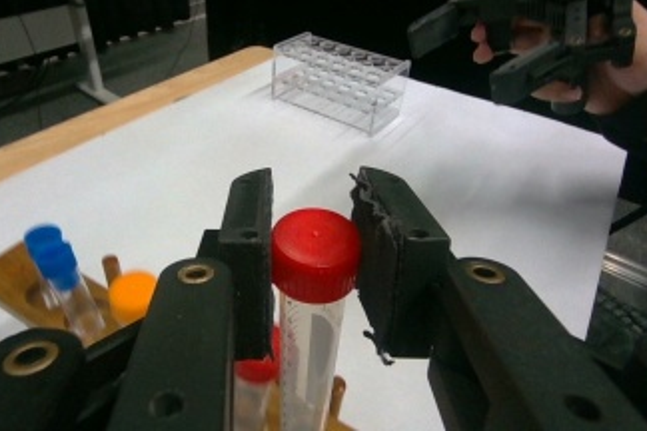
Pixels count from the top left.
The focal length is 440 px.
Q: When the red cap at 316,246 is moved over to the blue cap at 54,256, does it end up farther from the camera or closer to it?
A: Farther
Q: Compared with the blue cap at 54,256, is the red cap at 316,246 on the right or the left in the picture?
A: Right
